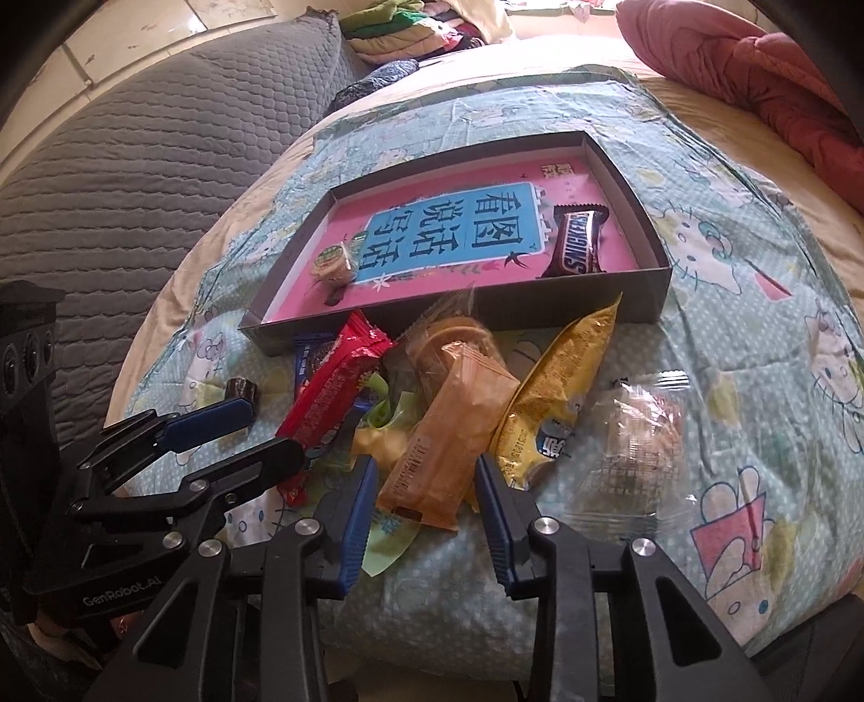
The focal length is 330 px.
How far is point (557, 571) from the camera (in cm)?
6.1
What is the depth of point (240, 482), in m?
0.106
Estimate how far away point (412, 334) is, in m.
0.164
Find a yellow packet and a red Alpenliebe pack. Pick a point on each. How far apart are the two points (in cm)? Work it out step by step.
Yellow packet: pixel (535, 427), depth ≈ 13.5 cm
Red Alpenliebe pack: pixel (358, 349), depth ≈ 15.3 cm
Gap in the image plane ≈ 8.5 cm
Depth gap = 15.3 − 13.5 = 1.8 cm
Straight-line distance = √(gap in the image plane² + depth gap²) = √(8.5² + 1.8²) = 8.7 cm
